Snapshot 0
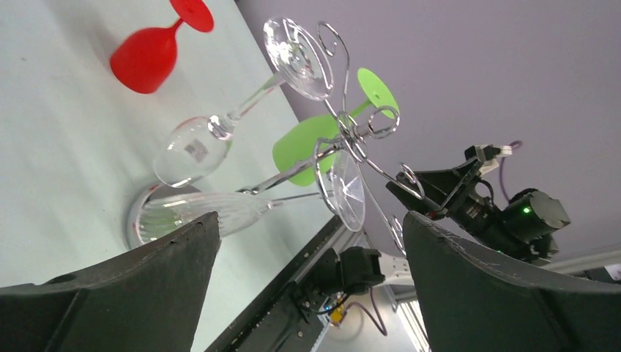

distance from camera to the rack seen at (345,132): 30.9 centimeters.
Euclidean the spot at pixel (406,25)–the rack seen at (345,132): 59.1 centimeters.
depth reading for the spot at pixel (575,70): 65.2 centimeters.
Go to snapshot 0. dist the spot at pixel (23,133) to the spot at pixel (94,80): 13.3 centimeters.
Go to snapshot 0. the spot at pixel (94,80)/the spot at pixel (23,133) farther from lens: The spot at pixel (94,80).
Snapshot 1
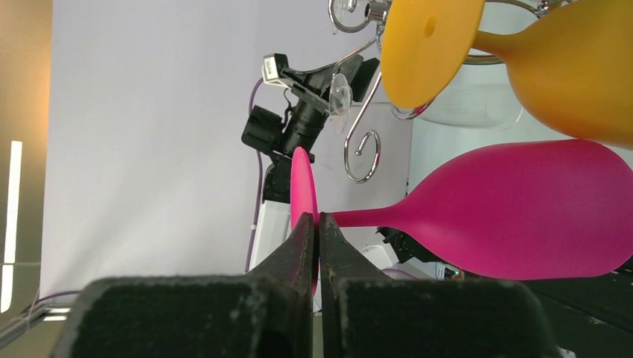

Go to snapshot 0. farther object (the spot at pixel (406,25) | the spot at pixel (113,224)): The spot at pixel (406,25).
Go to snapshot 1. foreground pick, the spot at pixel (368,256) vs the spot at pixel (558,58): The spot at pixel (558,58).
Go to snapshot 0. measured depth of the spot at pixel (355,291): 60.3 centimeters.
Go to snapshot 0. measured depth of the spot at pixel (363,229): 95.4 centimeters.
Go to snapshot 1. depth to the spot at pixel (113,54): 81.3 centimeters.
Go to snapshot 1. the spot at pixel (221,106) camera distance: 86.9 centimeters.
